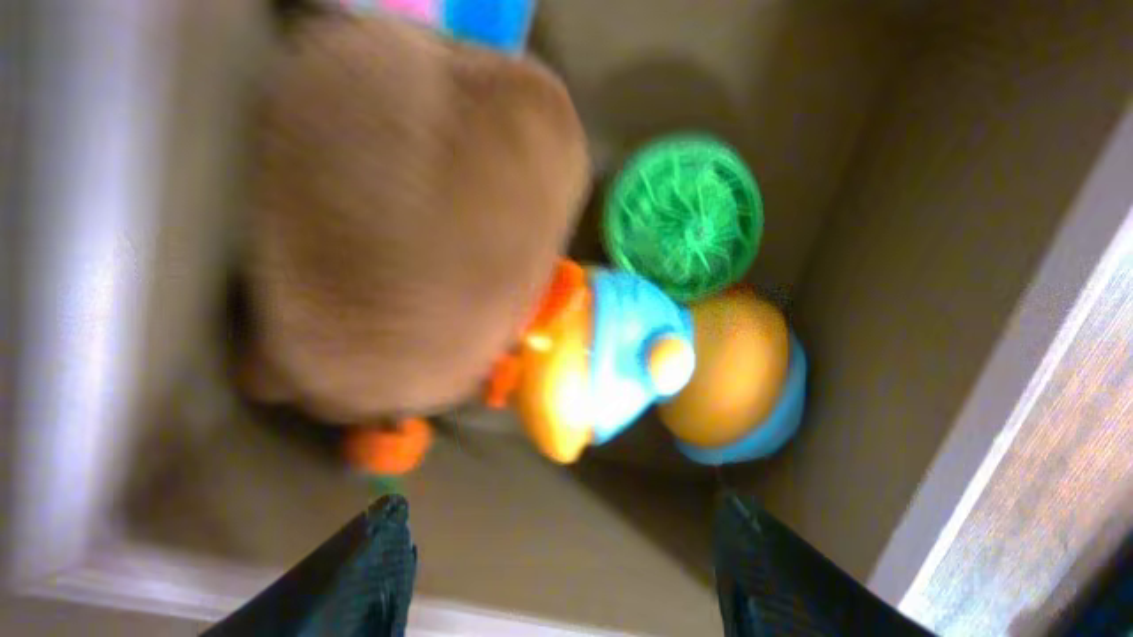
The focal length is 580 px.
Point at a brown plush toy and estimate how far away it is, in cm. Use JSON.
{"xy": [422, 165], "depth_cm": 10.7}
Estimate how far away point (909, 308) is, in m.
0.154
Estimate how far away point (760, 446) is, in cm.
18.4
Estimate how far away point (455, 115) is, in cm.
10.8
